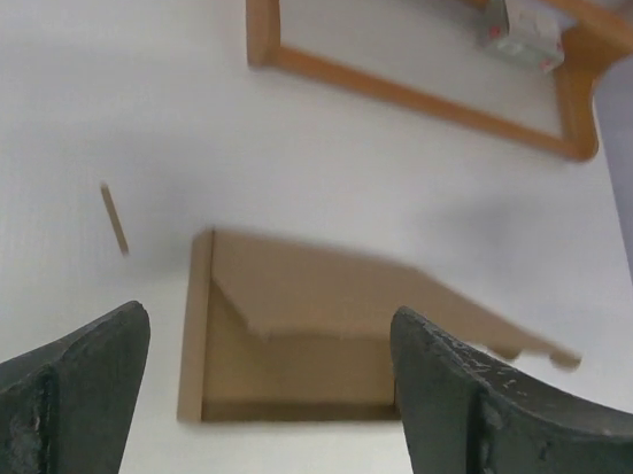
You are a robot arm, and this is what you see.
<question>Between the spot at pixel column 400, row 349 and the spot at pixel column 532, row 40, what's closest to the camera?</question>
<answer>spot at pixel column 400, row 349</answer>
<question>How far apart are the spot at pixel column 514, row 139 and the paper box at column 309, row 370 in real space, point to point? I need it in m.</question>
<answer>0.391</answer>
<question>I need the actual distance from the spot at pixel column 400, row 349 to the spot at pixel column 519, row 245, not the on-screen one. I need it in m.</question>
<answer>0.498</answer>
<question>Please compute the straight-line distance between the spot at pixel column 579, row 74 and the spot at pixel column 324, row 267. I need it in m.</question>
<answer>0.526</answer>
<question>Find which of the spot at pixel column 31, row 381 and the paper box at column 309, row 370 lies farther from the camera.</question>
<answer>paper box at column 309, row 370</answer>
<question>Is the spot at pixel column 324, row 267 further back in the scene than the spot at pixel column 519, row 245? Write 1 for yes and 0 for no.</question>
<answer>0</answer>
